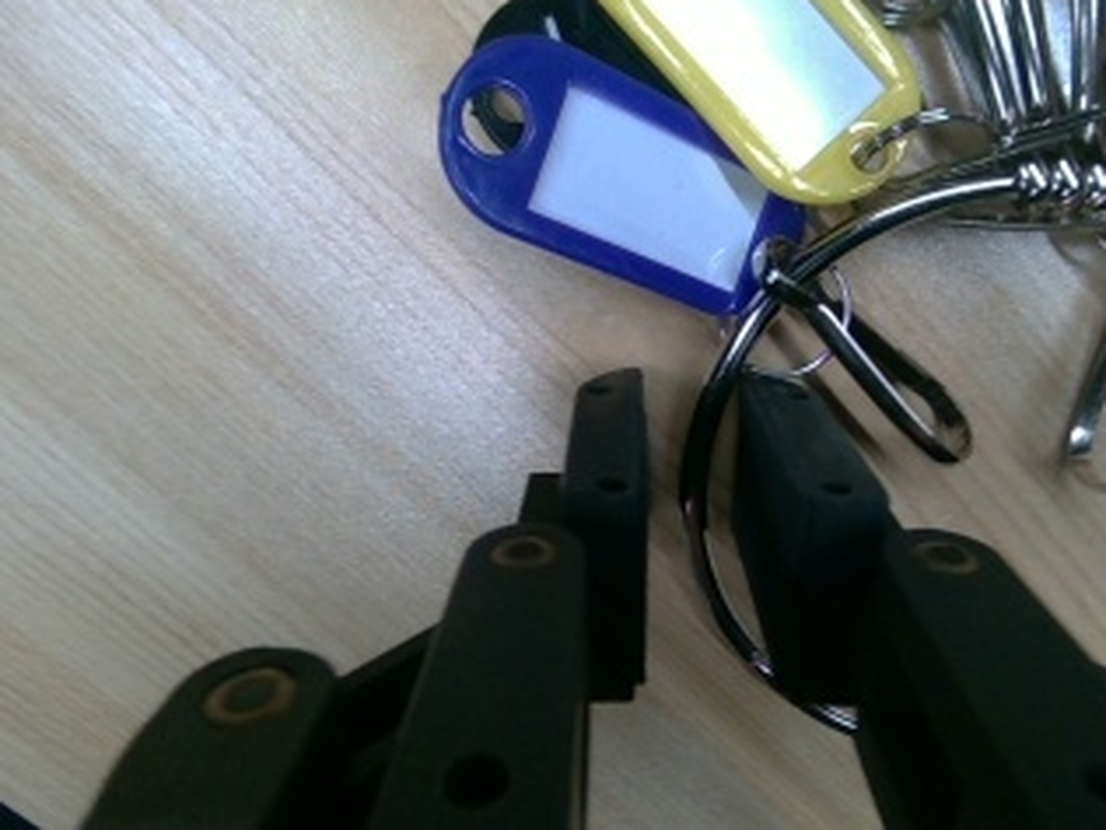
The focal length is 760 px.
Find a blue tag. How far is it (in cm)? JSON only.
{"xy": [617, 187], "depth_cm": 9.8}
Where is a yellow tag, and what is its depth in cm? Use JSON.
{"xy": [782, 61], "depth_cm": 9.2}
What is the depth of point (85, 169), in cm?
10.2
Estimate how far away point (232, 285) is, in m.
0.105
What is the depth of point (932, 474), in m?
0.114
